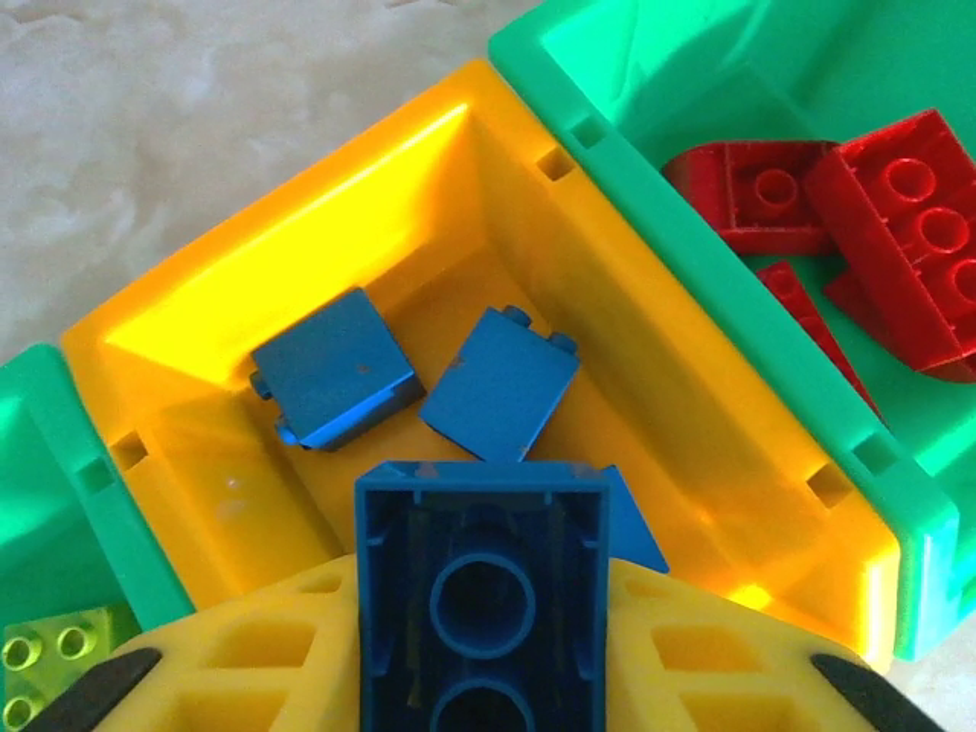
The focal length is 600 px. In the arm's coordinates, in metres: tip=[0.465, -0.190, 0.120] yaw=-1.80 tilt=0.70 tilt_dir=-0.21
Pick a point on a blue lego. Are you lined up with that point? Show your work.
Blue lego: pixel (485, 580)
Spot straight below the gripper: (483, 589)
Gap right in the image ~ 0.000 m
Gap up in the image ~ 0.003 m
Image right, in the arm's axes = (cos(yaw), sin(yaw)) = (cos(-1.80), sin(-1.80)) = (-0.227, -0.974)
Image up, in the arm's axes = (-sin(yaw), cos(yaw)) = (0.974, -0.227)
Move = gap right * image right + gap up * image up = 0.000 * (-0.227, -0.974) + 0.003 * (0.974, -0.227) = (0.003, -0.001) m
Target = tip + move = (0.465, -0.190) + (0.003, -0.001) = (0.468, -0.191) m
Length of the move = sqrt(0.003**2 + (-0.001)**2) = 0.003 m
Lined up (within 0.02 m)? 0.003 < 0.02, so yes
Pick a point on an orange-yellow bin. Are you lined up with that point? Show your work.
Orange-yellow bin: pixel (383, 170)
Spot straight below the gripper: (483, 589)
Gap right in the image ~ -0.024 m
Gap up in the image ~ 0.091 m
Image right, in the arm's axes = (cos(yaw), sin(yaw)) = (cos(-1.80), sin(-1.80)) = (-0.227, -0.974)
Image up, in the arm's axes = (-sin(yaw), cos(yaw)) = (0.974, -0.227)
Move = gap right * image right + gap up * image up = -0.024 * (-0.227, -0.974) + 0.091 * (0.974, -0.227) = (0.094, 0.003) m
Target = tip + move = (0.465, -0.190) + (0.094, 0.003) = (0.559, -0.187) m
Length of the move = sqrt(0.094**2 + 0.003**2) = 0.094 m
Lined up (within 0.02 m)? 0.094 >= 0.02, so no
